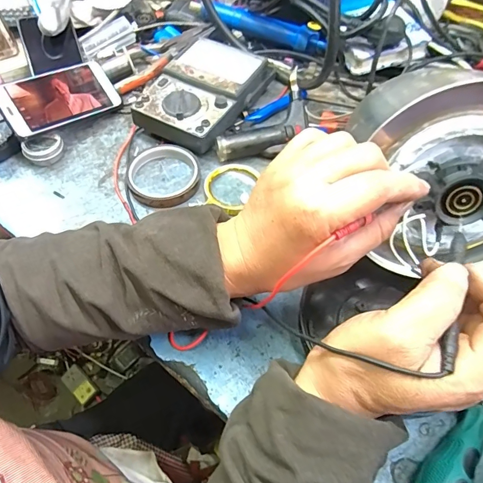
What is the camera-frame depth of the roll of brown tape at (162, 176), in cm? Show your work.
Edges: (126, 176), (199, 176)
Real size across the line of sight ≈ 8.8 cm
Size in pixels = 199 − 126 = 73 px
Focal length ≈ 400 px
Depth = focal length × real size / size in pixels = 400 × 8.8 / 73 = 48.2 cm
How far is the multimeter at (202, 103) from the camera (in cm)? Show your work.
Edges: (240, 50), (160, 139)
Real size across the line of sight ≈ 15.8 cm
Size in pixels = √((240 − 160)² + (139 − 50)²) = 120 px
Depth = focal length × real size / size in pixels = 400 × 15.8 / 120 = 52.7 cm
